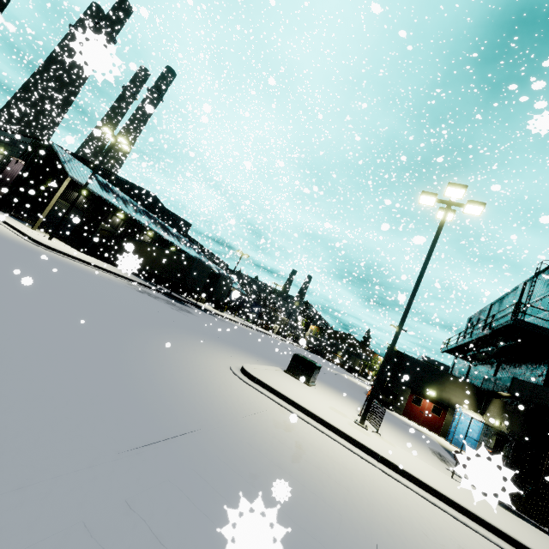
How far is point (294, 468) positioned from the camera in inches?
194

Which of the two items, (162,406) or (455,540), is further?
(455,540)

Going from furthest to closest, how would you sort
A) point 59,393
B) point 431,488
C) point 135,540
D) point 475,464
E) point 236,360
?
point 236,360 → point 431,488 → point 59,393 → point 135,540 → point 475,464

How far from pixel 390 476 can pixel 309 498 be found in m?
4.18

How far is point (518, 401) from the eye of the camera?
17.6 metres

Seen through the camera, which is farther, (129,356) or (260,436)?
(129,356)

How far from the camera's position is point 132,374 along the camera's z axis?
17.9 ft

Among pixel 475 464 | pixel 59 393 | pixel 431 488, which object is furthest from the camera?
pixel 431 488

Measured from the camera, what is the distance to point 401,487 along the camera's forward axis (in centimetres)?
673

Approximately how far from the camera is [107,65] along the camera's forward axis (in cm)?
116

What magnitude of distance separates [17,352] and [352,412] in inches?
475

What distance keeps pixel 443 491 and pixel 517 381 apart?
43.4ft

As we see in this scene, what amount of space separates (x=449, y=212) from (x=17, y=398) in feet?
46.1

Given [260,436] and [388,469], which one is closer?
[260,436]

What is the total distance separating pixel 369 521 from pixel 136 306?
40.0 ft

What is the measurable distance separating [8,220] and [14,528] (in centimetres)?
2563

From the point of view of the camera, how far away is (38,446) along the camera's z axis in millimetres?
2744

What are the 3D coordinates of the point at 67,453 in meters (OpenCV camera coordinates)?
(-2.14, 1.85, 2.84)

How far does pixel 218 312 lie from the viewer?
38.0m

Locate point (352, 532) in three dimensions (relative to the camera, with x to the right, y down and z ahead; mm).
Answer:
(1106, 3672, 3910)

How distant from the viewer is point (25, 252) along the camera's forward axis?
1270 cm

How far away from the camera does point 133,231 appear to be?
36656mm

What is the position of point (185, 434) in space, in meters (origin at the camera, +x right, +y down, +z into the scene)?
(-1.39, 2.50, 4.29)
